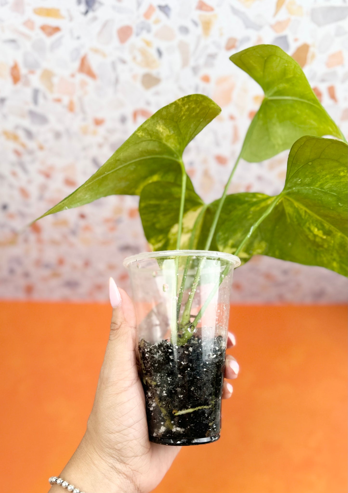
The estimated depth of the plastic cup rim at [182, 254] from the camera is 433 millimetres.
From where the picture was taken, the clear plastic cup at [182, 340] is about 433 millimetres away.
Measured from the camera, the green plant stem at [207, 247] is 470 millimetres away.
